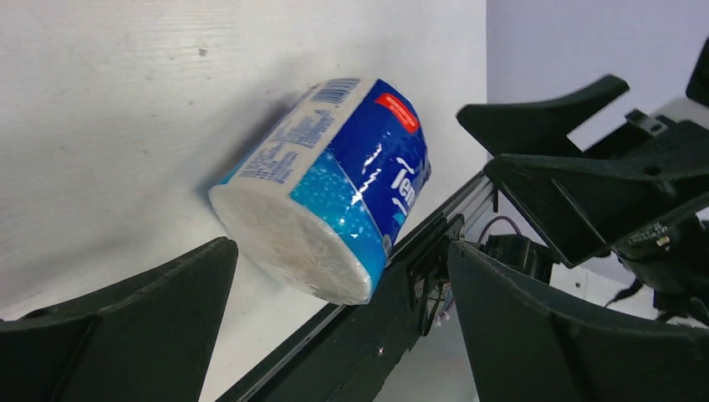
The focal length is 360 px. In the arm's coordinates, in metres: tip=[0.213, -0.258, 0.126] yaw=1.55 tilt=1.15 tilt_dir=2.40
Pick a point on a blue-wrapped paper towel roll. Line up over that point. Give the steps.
Blue-wrapped paper towel roll: pixel (313, 200)
Spot straight below the gripper: (183, 218)
Gap right in the image ≈ 0.017 m
Gap up in the image ≈ 0.015 m
Image right, in the arm's axes = (cos(yaw), sin(yaw)) = (cos(1.55), sin(1.55)) = (0.021, 1.000)
Image up, in the arm's axes = (-sin(yaw), cos(yaw)) = (-1.000, 0.021)
Move = gap right × image right + gap up × image up = 0.017 × (0.021, 1.000) + 0.015 × (-1.000, 0.021) = (-0.015, 0.017) m
Target = tip + move = (0.213, -0.258) + (-0.015, 0.017) = (0.198, -0.241) m
Distance to move = √((-0.015)² + 0.017²) = 0.023 m
Lined up to begin with (within 0.02 m)? 0.023 ≥ 0.02, so no
